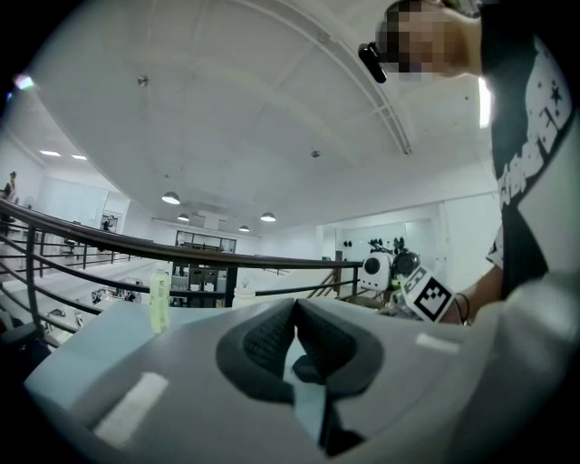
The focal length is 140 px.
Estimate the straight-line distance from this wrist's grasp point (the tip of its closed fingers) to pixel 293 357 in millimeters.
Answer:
350

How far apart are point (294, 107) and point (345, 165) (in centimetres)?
221.3

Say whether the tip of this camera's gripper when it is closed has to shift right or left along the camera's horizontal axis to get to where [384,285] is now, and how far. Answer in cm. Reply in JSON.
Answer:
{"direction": "right", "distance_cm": 90.8}

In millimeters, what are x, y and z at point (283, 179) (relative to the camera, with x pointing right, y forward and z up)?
(-372, 4542, 1767)

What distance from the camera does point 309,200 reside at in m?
4.84

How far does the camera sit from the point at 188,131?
235.9cm

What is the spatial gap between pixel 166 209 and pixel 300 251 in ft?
21.37

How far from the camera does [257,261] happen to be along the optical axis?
78.2 centimetres

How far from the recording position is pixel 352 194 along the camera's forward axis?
3.59 m

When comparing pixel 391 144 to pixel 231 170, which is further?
pixel 231 170

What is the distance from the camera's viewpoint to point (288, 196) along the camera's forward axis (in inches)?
221.70

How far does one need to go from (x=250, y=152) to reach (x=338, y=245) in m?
4.78

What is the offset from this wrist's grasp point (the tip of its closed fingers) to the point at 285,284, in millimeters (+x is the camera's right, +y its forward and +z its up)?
(-178, 2653, -1061)

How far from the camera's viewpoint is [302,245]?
5256 mm

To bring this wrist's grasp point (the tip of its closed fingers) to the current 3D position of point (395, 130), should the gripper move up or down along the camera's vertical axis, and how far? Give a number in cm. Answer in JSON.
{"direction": "up", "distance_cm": 207.3}

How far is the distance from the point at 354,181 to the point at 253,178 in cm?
328.9

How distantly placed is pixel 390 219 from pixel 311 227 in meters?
2.89

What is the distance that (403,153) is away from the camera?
2.49 meters

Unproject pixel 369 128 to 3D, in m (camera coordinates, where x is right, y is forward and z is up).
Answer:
(1.587, 2.278, 2.176)

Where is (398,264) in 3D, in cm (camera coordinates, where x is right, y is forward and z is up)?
(108.2, 120.6, -34.4)

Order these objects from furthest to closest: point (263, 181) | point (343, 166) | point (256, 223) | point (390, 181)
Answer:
point (256, 223) > point (263, 181) > point (343, 166) > point (390, 181)

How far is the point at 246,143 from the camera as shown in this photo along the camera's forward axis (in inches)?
118.90

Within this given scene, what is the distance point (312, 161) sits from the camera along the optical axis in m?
3.63

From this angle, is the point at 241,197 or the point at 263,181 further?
the point at 241,197

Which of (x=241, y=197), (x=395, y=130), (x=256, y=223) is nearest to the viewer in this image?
(x=395, y=130)

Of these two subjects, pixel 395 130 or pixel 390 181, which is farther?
pixel 390 181

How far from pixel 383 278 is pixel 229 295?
1376 mm
